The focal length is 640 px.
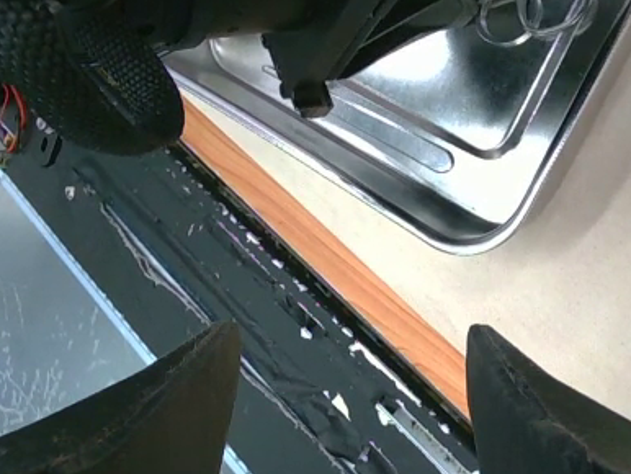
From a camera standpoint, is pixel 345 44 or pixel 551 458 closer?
pixel 551 458

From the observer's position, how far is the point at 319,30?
191 mm

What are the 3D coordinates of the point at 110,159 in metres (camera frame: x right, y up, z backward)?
(-0.138, 0.052, -0.449)

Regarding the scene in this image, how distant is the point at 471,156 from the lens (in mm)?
283

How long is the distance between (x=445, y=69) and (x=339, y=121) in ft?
0.206

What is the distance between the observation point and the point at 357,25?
0.185 meters

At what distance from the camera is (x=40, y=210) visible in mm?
501

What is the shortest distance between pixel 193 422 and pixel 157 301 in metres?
0.321

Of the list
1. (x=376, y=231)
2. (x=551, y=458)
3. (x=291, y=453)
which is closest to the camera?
(x=551, y=458)

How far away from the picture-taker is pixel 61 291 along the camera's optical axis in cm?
49.3

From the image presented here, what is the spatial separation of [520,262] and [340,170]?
91 mm

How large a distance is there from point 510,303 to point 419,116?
0.097 metres

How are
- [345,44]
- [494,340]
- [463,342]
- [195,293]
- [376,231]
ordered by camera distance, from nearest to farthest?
[494,340]
[345,44]
[463,342]
[376,231]
[195,293]

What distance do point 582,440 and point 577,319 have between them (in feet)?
0.645

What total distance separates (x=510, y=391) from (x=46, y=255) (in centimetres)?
46.5

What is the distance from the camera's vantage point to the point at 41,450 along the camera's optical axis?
0.078m

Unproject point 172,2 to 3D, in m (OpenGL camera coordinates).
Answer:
(-0.035, 0.058, -0.164)

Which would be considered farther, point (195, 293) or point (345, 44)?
point (195, 293)

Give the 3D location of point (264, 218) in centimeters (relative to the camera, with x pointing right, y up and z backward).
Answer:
(-2.8, 1.0, -36.7)

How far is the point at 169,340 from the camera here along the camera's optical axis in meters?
0.421

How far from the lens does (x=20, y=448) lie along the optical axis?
79 millimetres

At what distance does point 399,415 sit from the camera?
321 mm
